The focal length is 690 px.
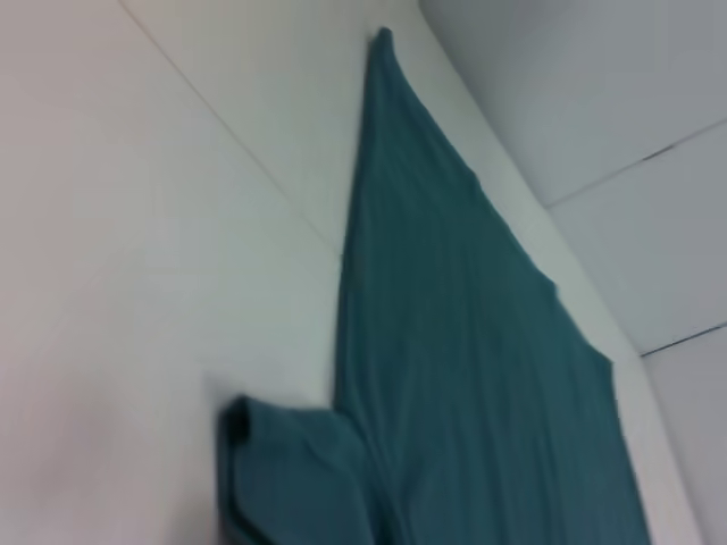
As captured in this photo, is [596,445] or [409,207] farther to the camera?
[596,445]

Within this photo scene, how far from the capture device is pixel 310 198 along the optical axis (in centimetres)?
39.5

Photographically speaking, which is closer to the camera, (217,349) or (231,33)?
(217,349)

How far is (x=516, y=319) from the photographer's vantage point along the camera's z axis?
63.8 cm

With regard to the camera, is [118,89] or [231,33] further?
[231,33]

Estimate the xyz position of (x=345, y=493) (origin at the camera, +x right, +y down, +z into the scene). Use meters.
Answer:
(-0.004, 0.091, 0.291)

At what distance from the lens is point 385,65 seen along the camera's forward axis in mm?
601

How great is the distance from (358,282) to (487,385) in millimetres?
163

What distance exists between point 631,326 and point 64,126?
1077 mm

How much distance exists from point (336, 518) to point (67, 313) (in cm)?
13.5

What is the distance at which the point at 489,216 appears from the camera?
0.709 metres

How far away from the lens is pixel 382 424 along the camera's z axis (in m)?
0.341

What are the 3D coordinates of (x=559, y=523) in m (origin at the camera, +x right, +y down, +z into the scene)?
(0.146, 0.178, 0.502)

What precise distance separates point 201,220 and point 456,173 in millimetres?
408

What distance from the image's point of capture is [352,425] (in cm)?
32.2

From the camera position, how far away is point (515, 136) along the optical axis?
0.953 m

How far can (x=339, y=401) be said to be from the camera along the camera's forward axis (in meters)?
0.326

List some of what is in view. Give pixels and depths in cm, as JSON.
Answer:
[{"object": "crumpled sleeve", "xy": [297, 478], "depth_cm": 27.2}]
